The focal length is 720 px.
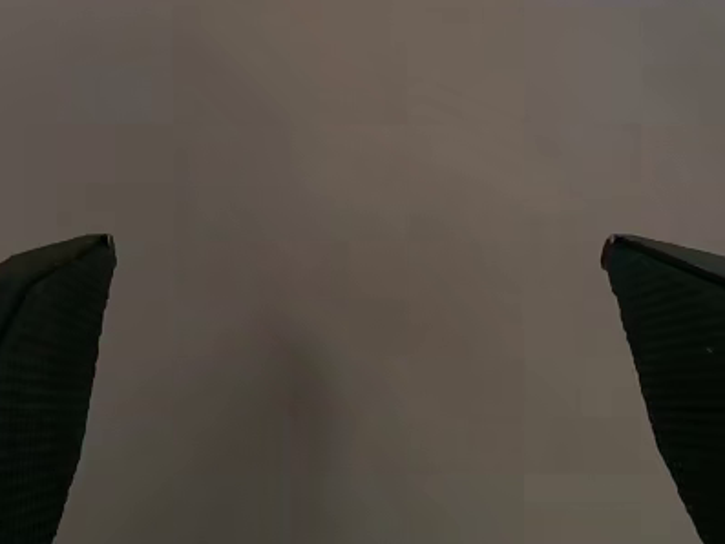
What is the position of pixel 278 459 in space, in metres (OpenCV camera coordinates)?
(-0.012, 0.027, 0.104)

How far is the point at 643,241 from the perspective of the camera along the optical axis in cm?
10.0

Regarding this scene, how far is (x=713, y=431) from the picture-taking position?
82 millimetres

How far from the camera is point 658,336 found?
0.308 feet

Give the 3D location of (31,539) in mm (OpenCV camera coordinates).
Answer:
(-33, 27, 70)

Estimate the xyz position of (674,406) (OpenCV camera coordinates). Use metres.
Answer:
(0.037, 0.016, 0.091)

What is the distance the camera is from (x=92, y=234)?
0.315 ft

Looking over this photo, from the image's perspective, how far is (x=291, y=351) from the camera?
0.386 feet

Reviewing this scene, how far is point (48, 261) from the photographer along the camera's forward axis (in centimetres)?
7.7

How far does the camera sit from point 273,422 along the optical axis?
108 millimetres

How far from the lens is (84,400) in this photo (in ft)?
0.27

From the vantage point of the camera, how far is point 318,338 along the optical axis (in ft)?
0.40
